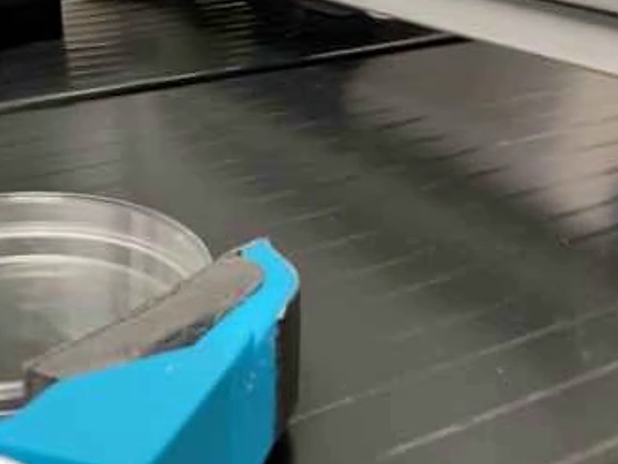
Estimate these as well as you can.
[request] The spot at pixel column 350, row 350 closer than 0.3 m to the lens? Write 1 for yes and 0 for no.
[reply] 1
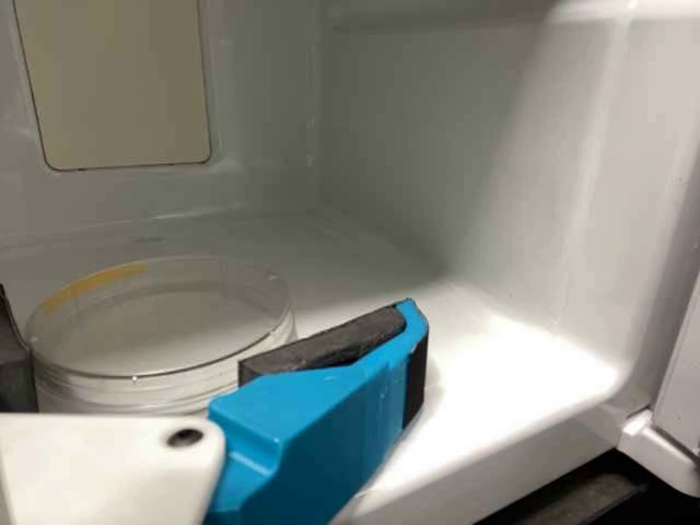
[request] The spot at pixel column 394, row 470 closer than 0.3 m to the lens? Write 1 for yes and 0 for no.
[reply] 1
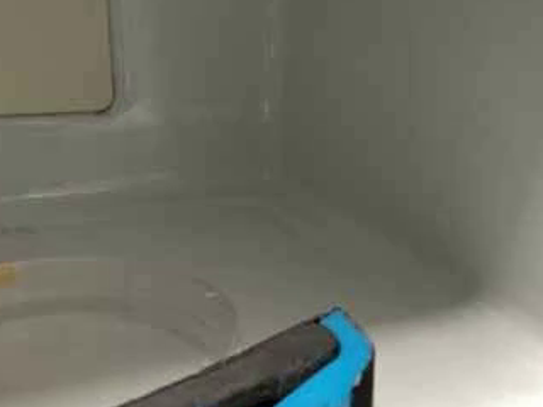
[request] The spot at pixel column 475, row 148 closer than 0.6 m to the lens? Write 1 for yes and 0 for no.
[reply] 1
